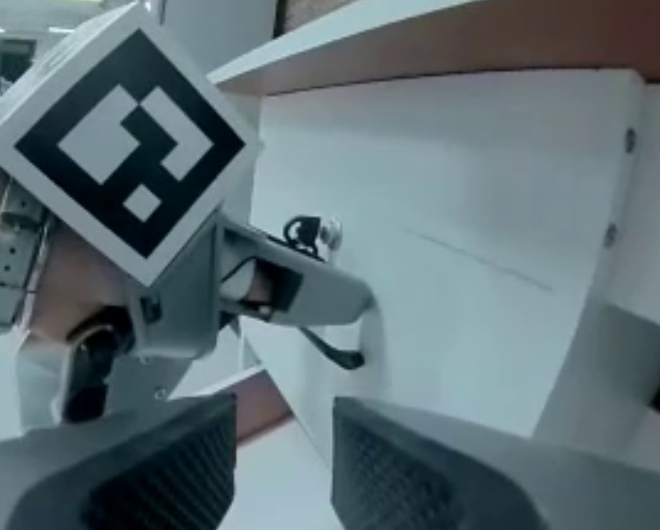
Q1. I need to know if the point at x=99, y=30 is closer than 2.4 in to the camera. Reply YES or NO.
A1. NO

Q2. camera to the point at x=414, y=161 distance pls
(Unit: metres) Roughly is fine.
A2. 0.18 m

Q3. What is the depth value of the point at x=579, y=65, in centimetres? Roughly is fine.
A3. 10 cm

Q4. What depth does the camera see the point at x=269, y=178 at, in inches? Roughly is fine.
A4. 13 in

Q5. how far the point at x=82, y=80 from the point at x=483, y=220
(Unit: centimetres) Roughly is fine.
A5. 15 cm

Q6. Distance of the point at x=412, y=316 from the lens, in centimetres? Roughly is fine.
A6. 18 cm

